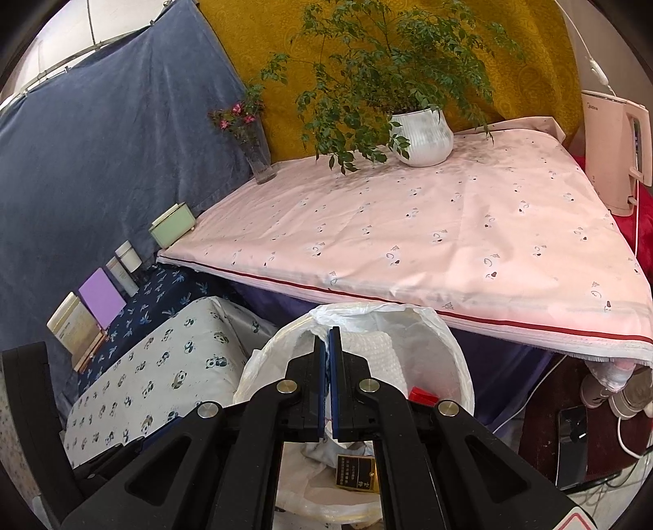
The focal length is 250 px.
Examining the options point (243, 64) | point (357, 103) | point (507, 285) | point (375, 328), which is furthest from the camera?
point (243, 64)

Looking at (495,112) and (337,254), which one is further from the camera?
(495,112)

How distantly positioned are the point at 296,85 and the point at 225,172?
0.555 m

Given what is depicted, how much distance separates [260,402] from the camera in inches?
2.72

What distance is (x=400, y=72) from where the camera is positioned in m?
0.345

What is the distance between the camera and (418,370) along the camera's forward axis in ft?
0.993

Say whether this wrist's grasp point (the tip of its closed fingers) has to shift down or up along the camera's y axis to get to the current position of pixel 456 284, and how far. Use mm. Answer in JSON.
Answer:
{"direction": "up", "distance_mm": 26}

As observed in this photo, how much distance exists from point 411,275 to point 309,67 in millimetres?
845

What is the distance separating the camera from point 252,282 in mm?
434

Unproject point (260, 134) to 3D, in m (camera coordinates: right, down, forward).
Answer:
(-0.302, -0.625, 0.985)

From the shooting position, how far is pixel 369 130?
50.6 centimetres

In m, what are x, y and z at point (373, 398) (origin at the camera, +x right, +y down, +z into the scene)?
(0.014, 0.039, 0.072)

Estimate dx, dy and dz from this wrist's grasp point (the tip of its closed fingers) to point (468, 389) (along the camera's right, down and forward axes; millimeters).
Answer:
(111, 56, 35)

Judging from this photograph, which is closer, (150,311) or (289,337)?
(289,337)

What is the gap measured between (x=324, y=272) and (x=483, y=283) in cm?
19.6

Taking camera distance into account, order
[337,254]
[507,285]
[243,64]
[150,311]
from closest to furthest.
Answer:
[507,285]
[337,254]
[150,311]
[243,64]

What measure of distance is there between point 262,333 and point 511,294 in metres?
0.540

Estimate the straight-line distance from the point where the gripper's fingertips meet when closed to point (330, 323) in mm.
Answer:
179

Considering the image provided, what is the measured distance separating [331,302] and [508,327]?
0.217 metres

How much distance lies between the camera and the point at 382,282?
0.282 m

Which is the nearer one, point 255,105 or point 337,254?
point 337,254

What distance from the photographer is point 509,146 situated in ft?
1.506

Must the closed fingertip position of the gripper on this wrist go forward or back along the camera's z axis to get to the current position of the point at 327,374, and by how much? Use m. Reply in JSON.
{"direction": "back", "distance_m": 0.036}

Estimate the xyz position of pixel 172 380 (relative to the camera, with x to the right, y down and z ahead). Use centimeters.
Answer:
(-25.2, 17.2, 32.7)

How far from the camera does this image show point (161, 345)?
41.7 cm

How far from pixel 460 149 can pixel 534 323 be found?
1.799ft

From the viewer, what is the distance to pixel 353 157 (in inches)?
21.74
